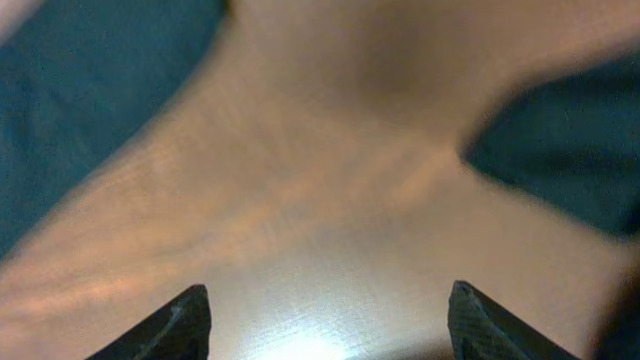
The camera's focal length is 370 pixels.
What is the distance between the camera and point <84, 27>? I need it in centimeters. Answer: 27.2 centimeters
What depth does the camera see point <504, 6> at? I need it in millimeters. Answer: 222 millimeters
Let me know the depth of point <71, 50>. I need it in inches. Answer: 10.8 inches
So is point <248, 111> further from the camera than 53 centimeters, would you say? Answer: no
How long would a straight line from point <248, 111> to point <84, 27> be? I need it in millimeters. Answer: 146 millimeters
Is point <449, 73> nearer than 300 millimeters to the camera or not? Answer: yes
